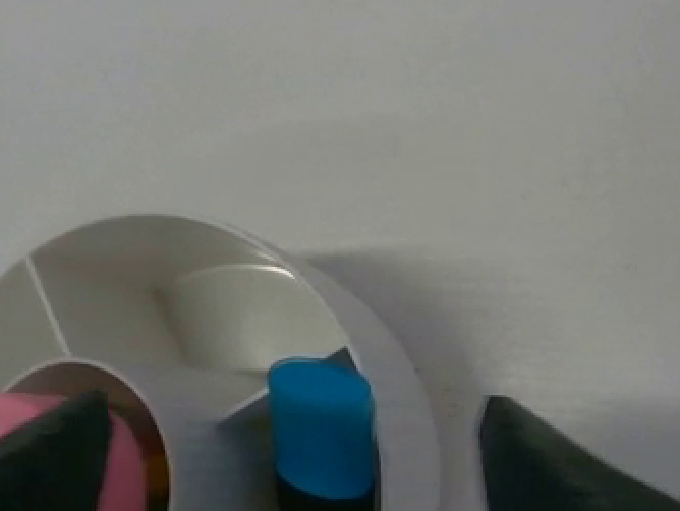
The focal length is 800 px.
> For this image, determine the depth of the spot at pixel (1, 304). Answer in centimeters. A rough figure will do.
Around 24 cm.
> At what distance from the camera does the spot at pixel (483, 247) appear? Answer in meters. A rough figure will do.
0.28 m, roughly.
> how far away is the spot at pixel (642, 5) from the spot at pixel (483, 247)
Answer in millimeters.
Looks like 99 mm.
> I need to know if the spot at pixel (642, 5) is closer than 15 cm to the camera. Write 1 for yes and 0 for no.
0
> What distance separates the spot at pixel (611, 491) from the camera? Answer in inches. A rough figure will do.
4 in or so.
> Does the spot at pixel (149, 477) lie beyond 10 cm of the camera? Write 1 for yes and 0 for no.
1
